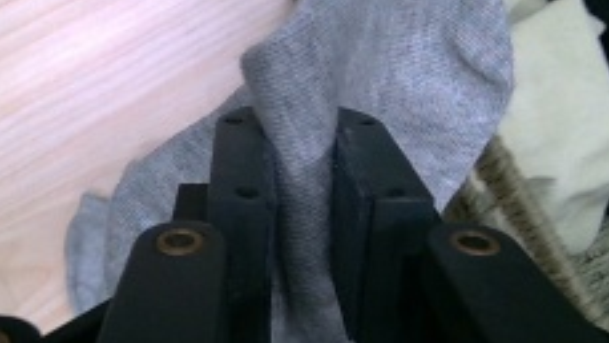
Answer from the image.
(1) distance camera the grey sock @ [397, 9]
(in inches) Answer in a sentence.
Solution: In this image, the depth of the grey sock @ [397, 9] is roughly 5.3 in.
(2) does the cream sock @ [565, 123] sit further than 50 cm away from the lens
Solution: No.
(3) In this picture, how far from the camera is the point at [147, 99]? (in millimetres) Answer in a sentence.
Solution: Relative to the camera, the point at [147, 99] sits at a depth of 288 mm.
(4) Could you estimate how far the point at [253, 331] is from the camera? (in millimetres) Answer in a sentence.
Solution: The camera is separated from the point at [253, 331] by 86 mm.
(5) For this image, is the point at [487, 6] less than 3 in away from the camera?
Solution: No.
